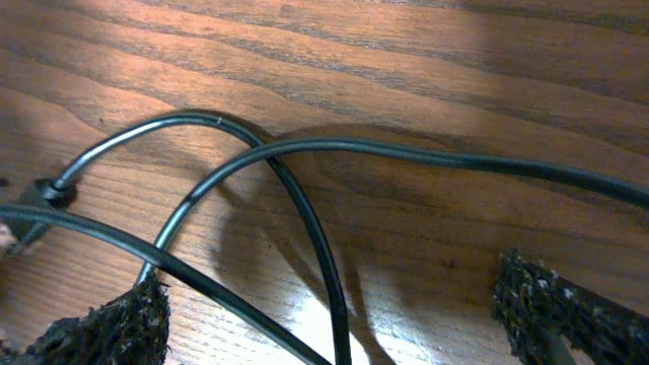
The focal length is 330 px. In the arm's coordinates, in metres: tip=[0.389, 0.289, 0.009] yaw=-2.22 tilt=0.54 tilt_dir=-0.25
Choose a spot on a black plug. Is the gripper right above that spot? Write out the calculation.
Black plug: at (42, 196)
Spot straight below the gripper: (329, 290)
Offset right in the picture ≈ -0.114 m
Offset up in the picture ≈ 0.031 m
Picture right, in the arm's axes = (cos(yaw), sin(yaw)) = (cos(-2.22), sin(-2.22)) = (-0.605, -0.797)
Picture up, in the arm's axes = (-sin(yaw), cos(yaw)) = (0.797, -0.605)
Move = offset right · picture right + offset up · picture up = -0.114 · (-0.605, -0.797) + 0.031 · (0.797, -0.605) = (0.094, 0.072) m
Target = tip + move = (0.389, 0.289) + (0.094, 0.072) = (0.483, 0.361) m
Distance to move = √(0.094² + 0.072²) = 0.118 m
Lined up (within 0.02 m)? 0.118 ≥ 0.02, so no
